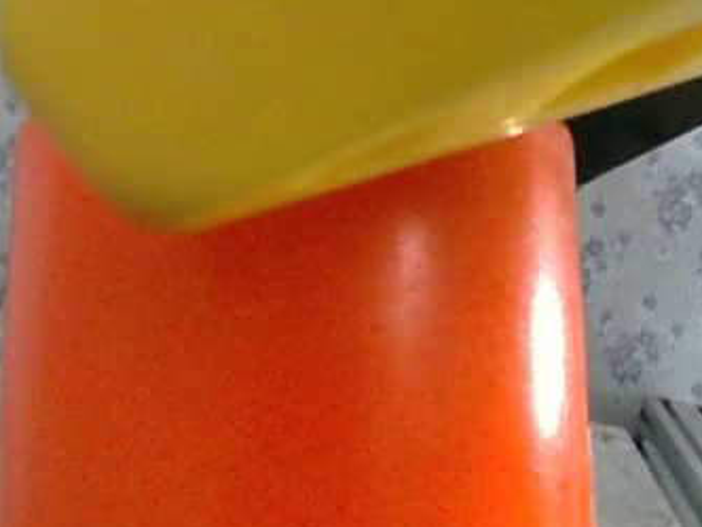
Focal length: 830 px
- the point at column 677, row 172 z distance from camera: 63.9 centimetres.
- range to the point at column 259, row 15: 3.6 centimetres.
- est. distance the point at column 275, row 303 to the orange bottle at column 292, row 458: 1.0 centimetres.
